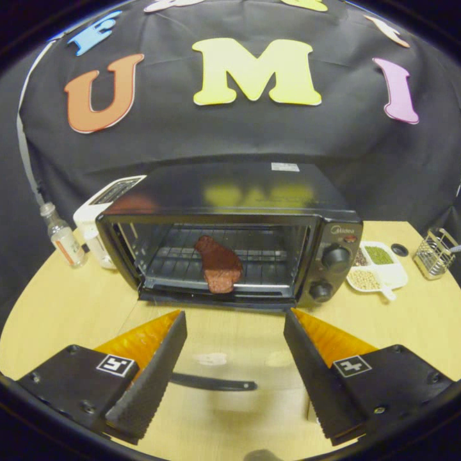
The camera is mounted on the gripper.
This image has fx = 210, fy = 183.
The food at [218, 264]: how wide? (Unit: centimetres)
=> 6.1 centimetres
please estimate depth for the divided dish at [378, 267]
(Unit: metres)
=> 0.362 metres
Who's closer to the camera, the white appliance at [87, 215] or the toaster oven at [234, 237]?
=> the white appliance
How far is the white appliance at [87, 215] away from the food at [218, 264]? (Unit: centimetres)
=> 27.4 centimetres
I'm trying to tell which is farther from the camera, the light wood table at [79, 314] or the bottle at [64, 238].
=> the bottle
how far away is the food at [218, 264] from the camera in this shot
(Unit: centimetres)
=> 31.8 centimetres
